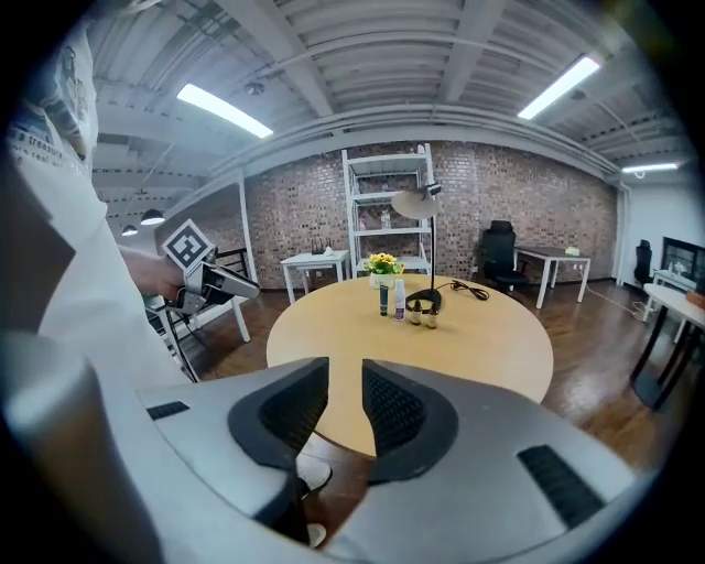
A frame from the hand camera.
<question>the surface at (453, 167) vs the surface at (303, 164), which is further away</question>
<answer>The surface at (303, 164).</answer>
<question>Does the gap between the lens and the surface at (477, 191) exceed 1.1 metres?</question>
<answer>Yes.</answer>
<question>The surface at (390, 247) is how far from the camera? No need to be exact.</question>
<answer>2.6 metres.</answer>
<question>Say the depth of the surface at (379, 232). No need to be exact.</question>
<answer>1.9 metres.</answer>
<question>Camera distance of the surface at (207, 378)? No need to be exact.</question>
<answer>1.1 metres.</answer>
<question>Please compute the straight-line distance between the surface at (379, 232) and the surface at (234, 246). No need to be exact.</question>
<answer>3.3 metres.</answer>
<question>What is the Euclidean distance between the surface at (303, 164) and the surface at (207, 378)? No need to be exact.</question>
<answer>3.3 metres.</answer>
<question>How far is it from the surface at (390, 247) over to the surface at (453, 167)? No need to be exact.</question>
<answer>1.6 metres.</answer>
